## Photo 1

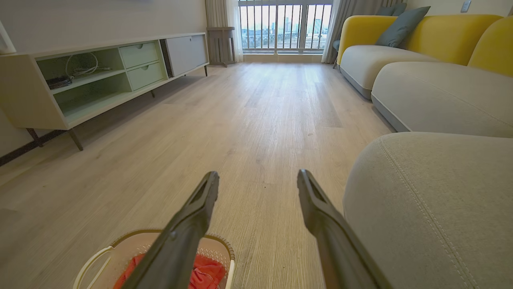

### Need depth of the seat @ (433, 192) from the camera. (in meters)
The camera's distance to the seat @ (433, 192) comes out to 0.30 metres.

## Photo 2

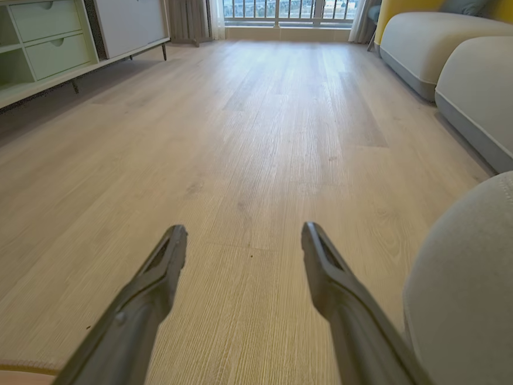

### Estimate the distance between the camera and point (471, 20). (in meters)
The camera is separated from point (471, 20) by 1.64 metres.

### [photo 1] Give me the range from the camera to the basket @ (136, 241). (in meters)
The basket @ (136, 241) sits 0.48 metres from the camera.

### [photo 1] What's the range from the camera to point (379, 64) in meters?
The depth at point (379, 64) is 1.60 metres.

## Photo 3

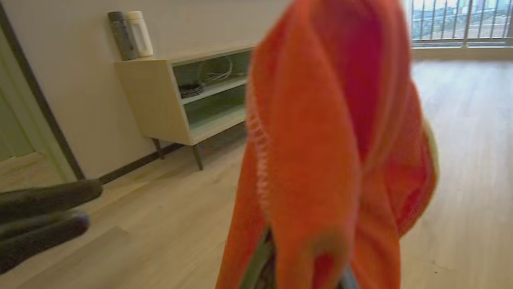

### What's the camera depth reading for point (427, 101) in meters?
From the viewpoint of this photo, point (427, 101) is 1.88 metres away.

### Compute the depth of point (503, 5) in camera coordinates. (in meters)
The camera's distance to point (503, 5) comes out to 2.98 metres.

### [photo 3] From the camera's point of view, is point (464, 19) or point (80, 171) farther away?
Out of point (80, 171) and point (464, 19), the one further from the camera is point (464, 19).

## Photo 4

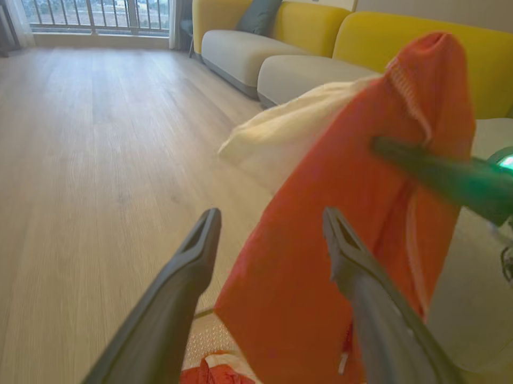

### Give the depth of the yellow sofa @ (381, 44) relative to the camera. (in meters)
The yellow sofa @ (381, 44) lies at roughly 1.62 metres from the camera.

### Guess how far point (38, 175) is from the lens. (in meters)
From the viewpoint of this photo, point (38, 175) is 1.02 metres away.

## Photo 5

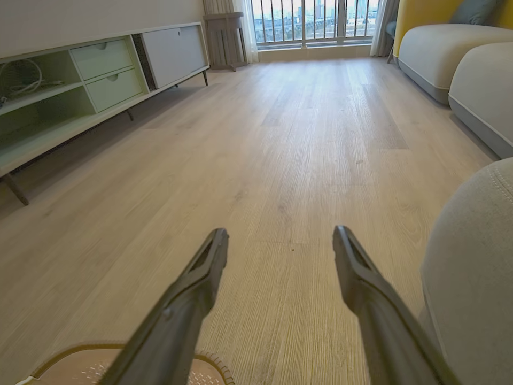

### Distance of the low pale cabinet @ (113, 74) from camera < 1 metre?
no

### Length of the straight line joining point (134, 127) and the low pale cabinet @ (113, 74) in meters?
Taking depth into account, point (134, 127) and the low pale cabinet @ (113, 74) are 0.38 metres apart.

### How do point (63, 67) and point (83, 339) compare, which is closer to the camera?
Of point (63, 67) and point (83, 339), the lower depth value goes to point (83, 339).

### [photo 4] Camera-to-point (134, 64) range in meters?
Point (134, 64) sits 2.62 metres from the camera.

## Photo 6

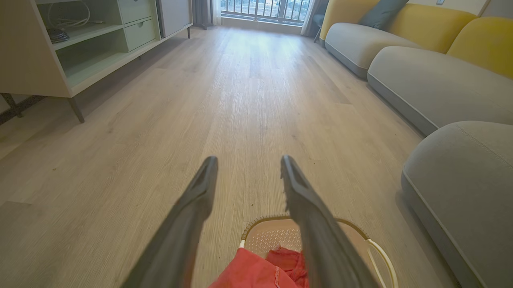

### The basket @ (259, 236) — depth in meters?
From the look of it, the basket @ (259, 236) is 0.47 metres from the camera.

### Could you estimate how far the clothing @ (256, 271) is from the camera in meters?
From the look of it, the clothing @ (256, 271) is 0.36 metres from the camera.

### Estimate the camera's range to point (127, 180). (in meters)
The distance between the lens and point (127, 180) is 0.68 metres.

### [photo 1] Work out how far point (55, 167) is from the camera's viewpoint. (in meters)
Looking through the camera, point (55, 167) is about 1.00 metres away.

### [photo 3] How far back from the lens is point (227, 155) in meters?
Point (227, 155) sits 1.55 metres from the camera.

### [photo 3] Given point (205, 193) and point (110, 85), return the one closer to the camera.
Between point (205, 193) and point (110, 85), the one that comes first in depth is point (205, 193).

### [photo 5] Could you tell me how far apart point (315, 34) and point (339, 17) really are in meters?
Straight-line distance, point (315, 34) to point (339, 17): 0.37 metres.

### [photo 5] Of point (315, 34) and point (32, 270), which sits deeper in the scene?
Between point (315, 34) and point (32, 270), the object deeper in the scene is point (315, 34).

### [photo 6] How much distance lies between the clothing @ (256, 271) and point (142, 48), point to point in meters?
Point (142, 48) lies at a distance from the clothing @ (256, 271) of about 1.52 metres.

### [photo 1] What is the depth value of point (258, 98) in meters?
The depth at point (258, 98) is 1.91 metres.

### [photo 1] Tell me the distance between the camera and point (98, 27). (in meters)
The camera's distance to point (98, 27) comes out to 1.46 metres.

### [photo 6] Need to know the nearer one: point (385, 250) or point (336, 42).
Of point (385, 250) and point (336, 42), the lower depth value goes to point (385, 250).

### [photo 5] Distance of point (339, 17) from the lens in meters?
Point (339, 17) has a depth from the camera of 3.55 metres.

